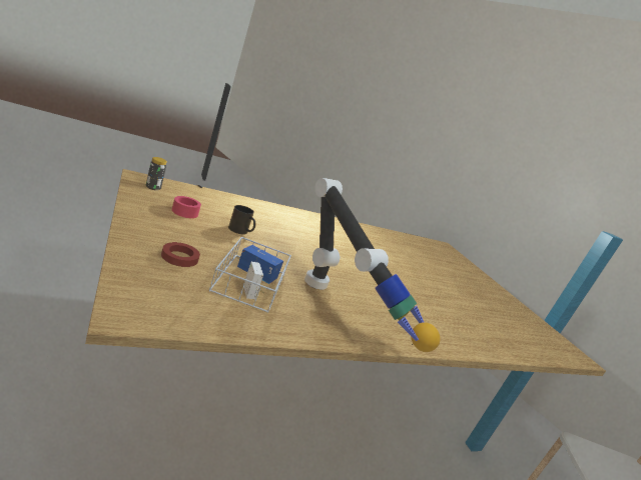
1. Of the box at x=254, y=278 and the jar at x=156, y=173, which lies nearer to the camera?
The box
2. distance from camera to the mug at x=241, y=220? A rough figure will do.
1.7 metres
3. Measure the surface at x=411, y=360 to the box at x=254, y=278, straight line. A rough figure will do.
0.5 metres
